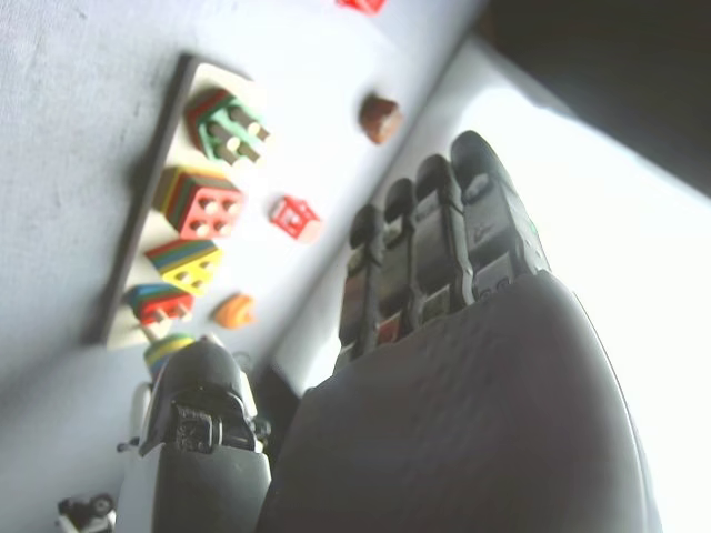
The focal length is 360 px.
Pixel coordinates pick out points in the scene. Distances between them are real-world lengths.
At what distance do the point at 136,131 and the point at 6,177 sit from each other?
6.3 centimetres

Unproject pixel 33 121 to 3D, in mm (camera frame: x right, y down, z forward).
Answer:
(-165, -77, 169)

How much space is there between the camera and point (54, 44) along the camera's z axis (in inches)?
6.33

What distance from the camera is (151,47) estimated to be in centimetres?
18.4

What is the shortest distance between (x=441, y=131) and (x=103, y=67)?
365 millimetres

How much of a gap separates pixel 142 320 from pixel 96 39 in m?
0.17

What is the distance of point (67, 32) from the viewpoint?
0.16 meters

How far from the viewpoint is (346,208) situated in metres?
0.43

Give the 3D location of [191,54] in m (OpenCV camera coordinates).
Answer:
(-0.103, -0.125, 0.198)

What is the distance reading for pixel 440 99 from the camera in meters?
0.45

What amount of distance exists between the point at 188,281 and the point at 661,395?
1.471ft

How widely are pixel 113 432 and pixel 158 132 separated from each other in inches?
12.22

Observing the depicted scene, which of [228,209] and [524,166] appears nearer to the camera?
[228,209]

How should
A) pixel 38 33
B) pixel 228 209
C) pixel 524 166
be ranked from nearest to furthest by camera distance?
pixel 38 33
pixel 228 209
pixel 524 166

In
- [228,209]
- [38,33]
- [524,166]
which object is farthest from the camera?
[524,166]

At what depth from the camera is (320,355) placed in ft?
1.73

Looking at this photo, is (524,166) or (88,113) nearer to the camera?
(88,113)

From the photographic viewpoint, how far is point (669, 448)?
36.1 centimetres

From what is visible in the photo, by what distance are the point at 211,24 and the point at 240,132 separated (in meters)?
0.06

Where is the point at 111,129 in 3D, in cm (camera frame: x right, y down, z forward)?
(-14.1, -8.1, 19.0)

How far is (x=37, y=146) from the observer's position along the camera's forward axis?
0.17 metres

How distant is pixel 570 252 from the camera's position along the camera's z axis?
41.5 cm

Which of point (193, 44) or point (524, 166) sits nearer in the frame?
point (193, 44)
